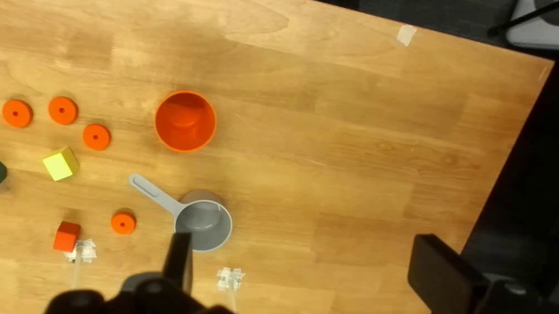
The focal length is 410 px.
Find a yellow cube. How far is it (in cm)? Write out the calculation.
Position in the image: (62, 163)
Edges: (48, 170), (75, 157)
Size in the image = sqrt((75 - 48)^2 + (170 - 157)^2) = 30 px
Physical size: about 4.0 cm
Distance from the camera = focal length * physical size / size in the image = 410 * 4.0 / 30 = 54.7 cm
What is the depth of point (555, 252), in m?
1.756
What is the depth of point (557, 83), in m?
1.450
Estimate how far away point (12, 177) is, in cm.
59.1
